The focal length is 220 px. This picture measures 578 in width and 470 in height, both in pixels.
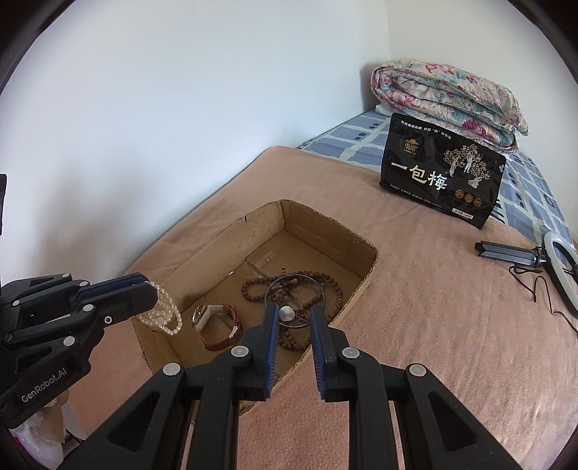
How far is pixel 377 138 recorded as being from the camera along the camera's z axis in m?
0.622

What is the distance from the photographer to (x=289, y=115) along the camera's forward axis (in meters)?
0.540

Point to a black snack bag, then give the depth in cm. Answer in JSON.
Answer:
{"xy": [440, 177], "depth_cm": 31.5}

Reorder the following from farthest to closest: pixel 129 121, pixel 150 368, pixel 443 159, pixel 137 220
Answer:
pixel 137 220 > pixel 443 159 > pixel 129 121 > pixel 150 368

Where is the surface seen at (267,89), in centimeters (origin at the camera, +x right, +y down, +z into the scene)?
(-5.7, -39.7, 43.9)

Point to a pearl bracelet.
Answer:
(164, 315)

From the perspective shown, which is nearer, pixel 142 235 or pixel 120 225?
pixel 120 225

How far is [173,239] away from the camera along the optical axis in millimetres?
369

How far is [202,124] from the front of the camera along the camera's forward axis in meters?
0.366

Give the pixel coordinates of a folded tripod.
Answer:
(557, 268)

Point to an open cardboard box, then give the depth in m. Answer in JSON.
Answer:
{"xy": [365, 248], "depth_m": 0.244}

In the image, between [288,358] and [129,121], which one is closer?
[288,358]

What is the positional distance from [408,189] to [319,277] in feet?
0.817

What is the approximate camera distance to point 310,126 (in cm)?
62.9

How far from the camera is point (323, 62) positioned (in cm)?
52.3

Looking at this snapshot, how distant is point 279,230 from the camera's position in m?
0.342

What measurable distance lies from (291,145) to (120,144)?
46.5 cm

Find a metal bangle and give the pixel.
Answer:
[289,280]

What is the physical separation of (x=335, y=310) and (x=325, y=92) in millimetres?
703

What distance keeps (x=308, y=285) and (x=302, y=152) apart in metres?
0.369

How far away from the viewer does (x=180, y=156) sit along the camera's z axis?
0.364 meters

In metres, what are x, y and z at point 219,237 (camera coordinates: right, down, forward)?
(-0.092, -0.018, 0.275)

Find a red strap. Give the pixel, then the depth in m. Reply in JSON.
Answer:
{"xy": [216, 325], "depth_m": 0.253}
